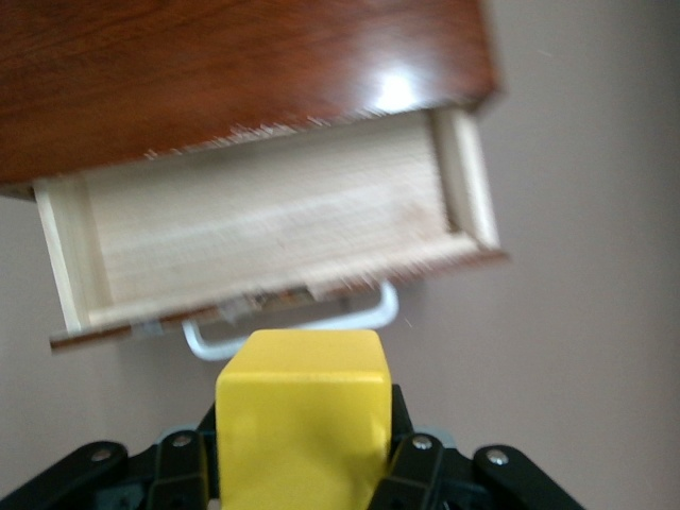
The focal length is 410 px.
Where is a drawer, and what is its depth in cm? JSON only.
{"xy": [317, 215], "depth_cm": 34.8}
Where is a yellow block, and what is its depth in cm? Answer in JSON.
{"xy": [303, 401], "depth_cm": 11.4}
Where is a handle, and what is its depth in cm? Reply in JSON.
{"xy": [376, 318], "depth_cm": 31.9}
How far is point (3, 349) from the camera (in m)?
0.461
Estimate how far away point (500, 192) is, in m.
0.473
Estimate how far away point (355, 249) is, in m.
0.349
